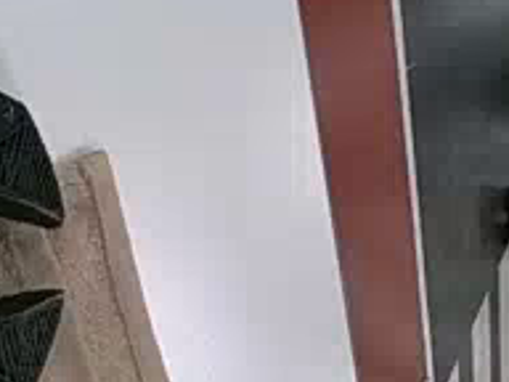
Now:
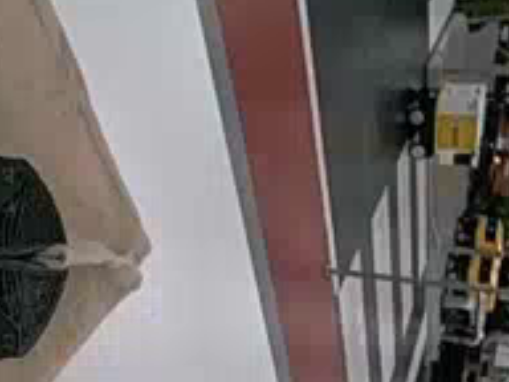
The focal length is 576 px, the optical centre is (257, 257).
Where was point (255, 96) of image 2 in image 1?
[354, 206]
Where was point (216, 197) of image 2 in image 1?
out of view
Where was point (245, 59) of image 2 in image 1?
[345, 170]
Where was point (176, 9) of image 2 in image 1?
[312, 256]
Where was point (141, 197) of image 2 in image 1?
out of view
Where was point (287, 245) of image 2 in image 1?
[381, 359]
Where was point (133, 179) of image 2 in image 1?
out of view
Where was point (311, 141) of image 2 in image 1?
[410, 248]
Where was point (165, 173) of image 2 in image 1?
out of view
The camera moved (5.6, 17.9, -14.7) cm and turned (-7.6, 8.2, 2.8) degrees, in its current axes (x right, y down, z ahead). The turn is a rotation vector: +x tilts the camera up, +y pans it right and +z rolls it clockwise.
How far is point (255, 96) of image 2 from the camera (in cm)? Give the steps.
Same point in image 1: (354, 206)
Lens distortion: small
With the camera's turn undone = (354, 206) rotated by (7.6, -8.2, -2.8) degrees = (267, 126)
Disparity in y = 126 - 96 = 30 px
Pixels from centre = 126 - 257 = -131 px
Depth = (focal length * move down - pixels from centre * move ahead) / disparity = (576 * 17.9 - (-131) * (-14.7)) / 30 = (10310.4 - 1925.7) / 30 = 8384.7 / 30 = 279.5 cm
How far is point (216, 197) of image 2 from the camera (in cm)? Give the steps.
Same point in image 1: out of view, so can't triangulate
Estimated depth: about 64.4 cm
